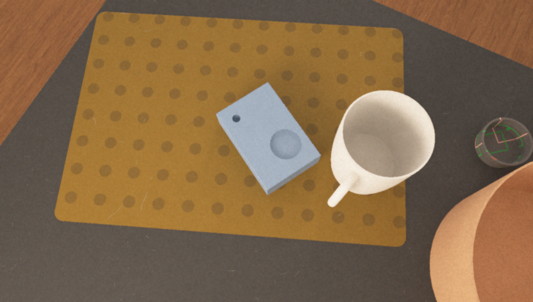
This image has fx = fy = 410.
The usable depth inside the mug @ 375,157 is 114mm.
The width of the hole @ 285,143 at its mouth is 38mm.
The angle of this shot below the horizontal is 74 degrees.
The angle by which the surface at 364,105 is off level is 90 degrees.
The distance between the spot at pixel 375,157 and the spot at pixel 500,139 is 159mm.
